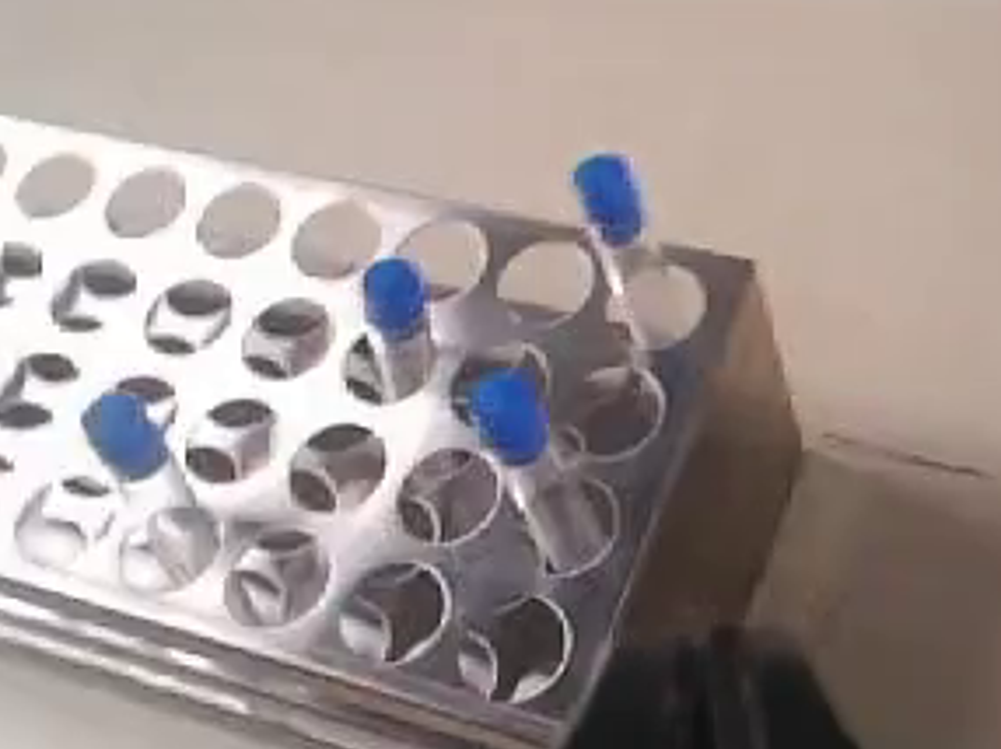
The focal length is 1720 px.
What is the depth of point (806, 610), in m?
0.416
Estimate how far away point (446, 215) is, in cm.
39.6
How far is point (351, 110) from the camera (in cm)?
55.3
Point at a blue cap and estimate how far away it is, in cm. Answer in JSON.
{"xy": [603, 183], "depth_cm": 35.1}
